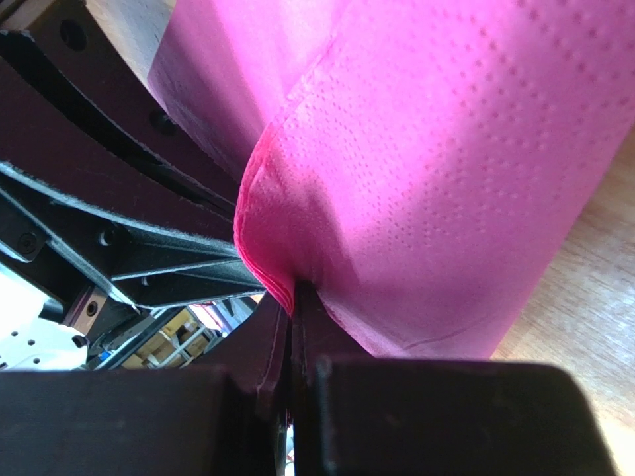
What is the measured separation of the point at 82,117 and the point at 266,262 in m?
0.07

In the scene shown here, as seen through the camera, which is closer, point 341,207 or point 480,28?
point 480,28

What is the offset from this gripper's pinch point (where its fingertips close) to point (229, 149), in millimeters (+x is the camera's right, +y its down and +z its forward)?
(-22, -49, 5)

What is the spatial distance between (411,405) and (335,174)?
0.229 feet

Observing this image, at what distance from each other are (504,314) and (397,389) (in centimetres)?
7.6

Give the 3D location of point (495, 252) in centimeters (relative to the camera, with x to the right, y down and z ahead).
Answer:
(3.3, 0.3, 8.3)

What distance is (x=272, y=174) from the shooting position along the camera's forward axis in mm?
107

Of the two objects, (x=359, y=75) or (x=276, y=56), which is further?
(x=276, y=56)

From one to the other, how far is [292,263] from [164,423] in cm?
9.7

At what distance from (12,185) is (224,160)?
0.08 m

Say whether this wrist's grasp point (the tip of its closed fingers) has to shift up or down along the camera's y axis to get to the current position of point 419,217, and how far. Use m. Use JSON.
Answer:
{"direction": "up", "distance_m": 0.021}

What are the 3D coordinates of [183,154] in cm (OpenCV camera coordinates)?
(-4.3, -2.7, 13.3)

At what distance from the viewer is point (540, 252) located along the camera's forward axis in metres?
0.08

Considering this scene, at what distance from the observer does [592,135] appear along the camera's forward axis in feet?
0.19

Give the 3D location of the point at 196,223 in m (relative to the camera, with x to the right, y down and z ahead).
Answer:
(-0.037, -0.005, 0.128)

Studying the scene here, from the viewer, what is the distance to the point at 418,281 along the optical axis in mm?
103

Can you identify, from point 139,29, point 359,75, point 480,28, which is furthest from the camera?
point 139,29

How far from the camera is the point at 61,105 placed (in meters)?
0.11

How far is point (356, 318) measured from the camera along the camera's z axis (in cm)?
13.4

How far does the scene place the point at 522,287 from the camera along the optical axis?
89 mm

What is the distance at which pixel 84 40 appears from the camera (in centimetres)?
11.1

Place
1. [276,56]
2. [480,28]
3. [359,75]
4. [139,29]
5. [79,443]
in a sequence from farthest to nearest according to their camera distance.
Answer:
[139,29], [276,56], [359,75], [480,28], [79,443]

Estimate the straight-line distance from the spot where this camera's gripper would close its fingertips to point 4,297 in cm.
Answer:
35.9

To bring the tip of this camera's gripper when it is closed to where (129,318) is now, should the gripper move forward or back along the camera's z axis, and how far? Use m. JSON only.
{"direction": "forward", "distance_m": 0.299}

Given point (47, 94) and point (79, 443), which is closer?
point (79, 443)

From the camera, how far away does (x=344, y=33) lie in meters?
0.07
